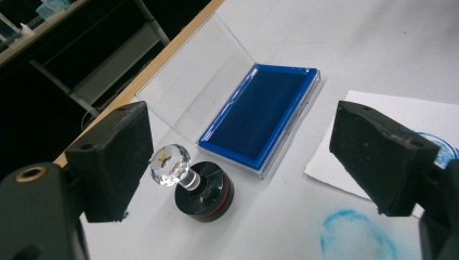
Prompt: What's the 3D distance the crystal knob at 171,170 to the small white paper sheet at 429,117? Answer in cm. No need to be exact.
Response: 21 cm

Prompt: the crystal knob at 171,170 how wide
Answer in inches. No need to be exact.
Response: 1 in

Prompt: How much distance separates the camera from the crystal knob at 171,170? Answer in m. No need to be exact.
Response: 0.18 m

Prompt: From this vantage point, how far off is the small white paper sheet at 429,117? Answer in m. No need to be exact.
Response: 0.19 m

